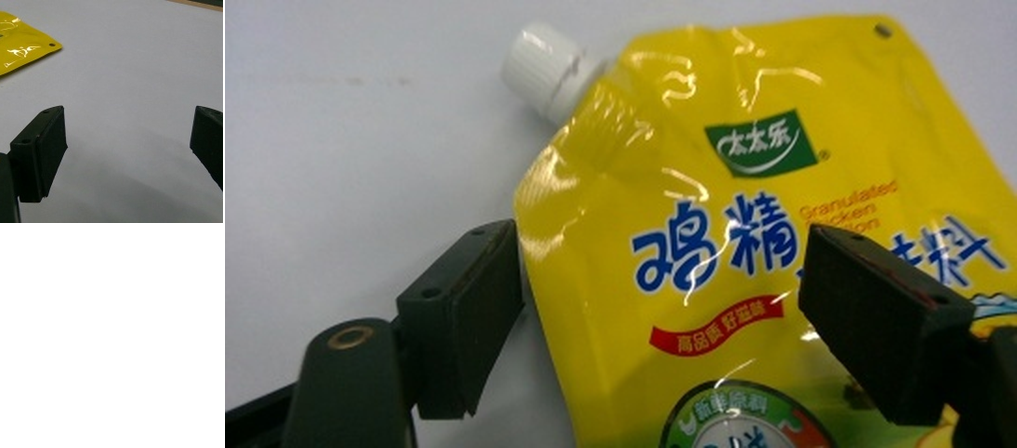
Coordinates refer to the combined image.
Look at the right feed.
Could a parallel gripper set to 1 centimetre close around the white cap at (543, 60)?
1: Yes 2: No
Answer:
2
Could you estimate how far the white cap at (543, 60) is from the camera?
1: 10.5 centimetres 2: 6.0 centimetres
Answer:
1
